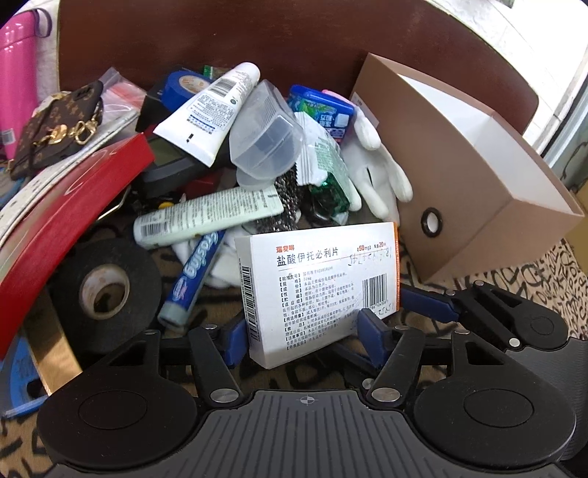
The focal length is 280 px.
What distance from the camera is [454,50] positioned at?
0.945ft

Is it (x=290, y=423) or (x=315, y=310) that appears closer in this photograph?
(x=290, y=423)

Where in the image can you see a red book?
(73,206)

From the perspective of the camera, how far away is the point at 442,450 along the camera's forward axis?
0.04 metres

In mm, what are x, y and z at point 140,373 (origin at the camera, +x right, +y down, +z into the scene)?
(-47, 35, 63)

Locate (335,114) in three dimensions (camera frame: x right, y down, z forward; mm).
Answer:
(28, -125, 230)

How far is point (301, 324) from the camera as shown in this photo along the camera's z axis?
131 mm

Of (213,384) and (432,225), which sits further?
(432,225)

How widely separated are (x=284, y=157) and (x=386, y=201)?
127 mm

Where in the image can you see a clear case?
(264, 136)

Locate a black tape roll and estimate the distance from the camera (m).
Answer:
[106,291], 0.147 m

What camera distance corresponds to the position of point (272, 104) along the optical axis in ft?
0.51

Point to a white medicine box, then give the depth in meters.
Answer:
(312,279), 0.134 meters

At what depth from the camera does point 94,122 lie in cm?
15.0

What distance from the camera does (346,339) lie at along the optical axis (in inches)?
6.40

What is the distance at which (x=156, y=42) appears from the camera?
0.21 m

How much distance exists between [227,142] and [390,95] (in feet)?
0.60

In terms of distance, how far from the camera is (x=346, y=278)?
0.15m

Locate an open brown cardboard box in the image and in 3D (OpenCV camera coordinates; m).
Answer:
[459,206], at (0.120, -0.034, 0.188)

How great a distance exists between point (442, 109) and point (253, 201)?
1.240ft

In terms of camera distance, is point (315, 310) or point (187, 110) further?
point (187, 110)

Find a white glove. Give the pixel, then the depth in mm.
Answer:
(371, 165), 255 mm

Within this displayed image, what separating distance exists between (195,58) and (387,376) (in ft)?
1.14
